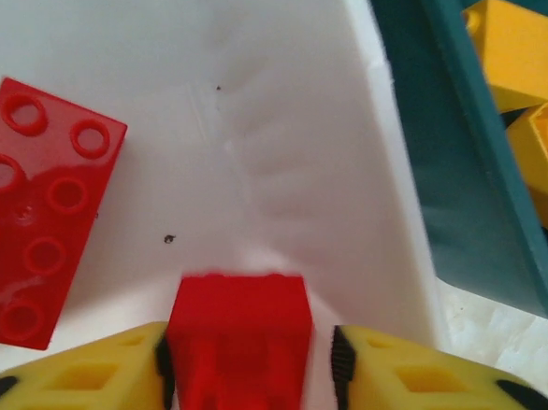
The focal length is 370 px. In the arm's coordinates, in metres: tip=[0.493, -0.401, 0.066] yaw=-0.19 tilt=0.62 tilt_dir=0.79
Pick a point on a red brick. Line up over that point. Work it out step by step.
Red brick: at (238, 339)
Where the gripper would land: (256, 341)
Gap right in the picture ≈ -0.009 m
Gap up in the picture ≈ 0.005 m
Picture right, in the arm's axes = (cos(yaw), sin(yaw)) = (cos(-0.19), sin(-0.19)) = (0.982, -0.189)
Picture up, in the arm's axes = (-sin(yaw), cos(yaw)) = (0.189, 0.982)
Move = gap right × picture right + gap up × picture up = -0.009 × (0.982, -0.189) + 0.005 × (0.189, 0.982) = (-0.008, 0.007) m
Goal = tip + move = (0.493, -0.401) + (-0.008, 0.007) = (0.485, -0.394) m
Distance to move = √((-0.008)² + 0.007²) = 0.011 m
Lined up already (within 0.02 m)? 0.011 < 0.02, so yes
